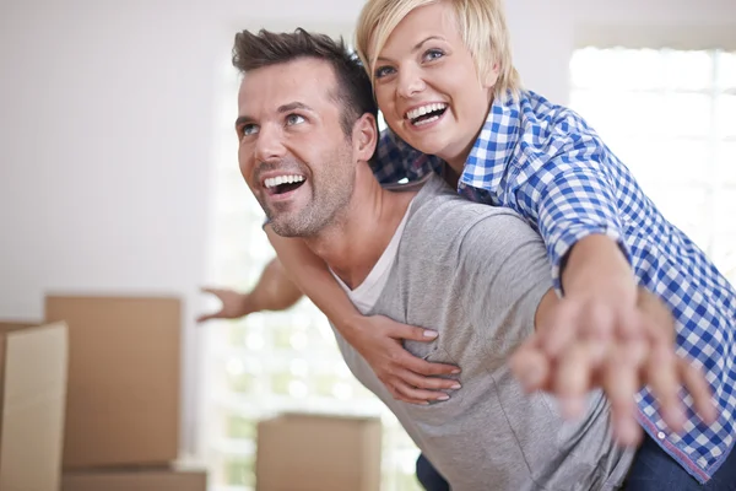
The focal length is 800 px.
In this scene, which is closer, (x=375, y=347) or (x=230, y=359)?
(x=375, y=347)

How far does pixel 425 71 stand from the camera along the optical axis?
4.07ft

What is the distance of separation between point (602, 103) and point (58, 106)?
7.04 ft

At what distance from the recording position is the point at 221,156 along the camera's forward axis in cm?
319

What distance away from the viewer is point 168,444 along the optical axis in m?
2.59

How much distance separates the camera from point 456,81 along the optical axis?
1.24 metres

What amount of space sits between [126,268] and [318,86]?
75.5 inches

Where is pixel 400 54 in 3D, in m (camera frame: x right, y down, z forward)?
(0.05, -0.30, 1.24)

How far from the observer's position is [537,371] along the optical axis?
568 mm

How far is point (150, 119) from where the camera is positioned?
3.05 metres

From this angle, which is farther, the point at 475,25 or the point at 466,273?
the point at 475,25

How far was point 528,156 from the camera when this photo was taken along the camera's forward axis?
1.12 m

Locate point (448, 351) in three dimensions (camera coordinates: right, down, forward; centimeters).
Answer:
(12, 16, 117)

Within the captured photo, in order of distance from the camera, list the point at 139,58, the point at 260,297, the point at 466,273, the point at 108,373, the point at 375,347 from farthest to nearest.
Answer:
the point at 139,58 > the point at 108,373 > the point at 260,297 > the point at 375,347 > the point at 466,273

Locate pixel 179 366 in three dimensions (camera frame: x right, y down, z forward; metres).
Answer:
(-0.62, 0.39, 2.60)

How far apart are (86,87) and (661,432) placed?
261 cm

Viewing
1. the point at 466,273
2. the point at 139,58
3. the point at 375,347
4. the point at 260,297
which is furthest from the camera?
the point at 139,58

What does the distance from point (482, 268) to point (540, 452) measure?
37 centimetres

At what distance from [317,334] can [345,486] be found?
865mm

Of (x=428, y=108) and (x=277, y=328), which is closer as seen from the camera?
(x=428, y=108)

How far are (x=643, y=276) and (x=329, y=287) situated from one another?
1.73 ft

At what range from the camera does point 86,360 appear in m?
2.59

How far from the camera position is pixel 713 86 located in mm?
3221
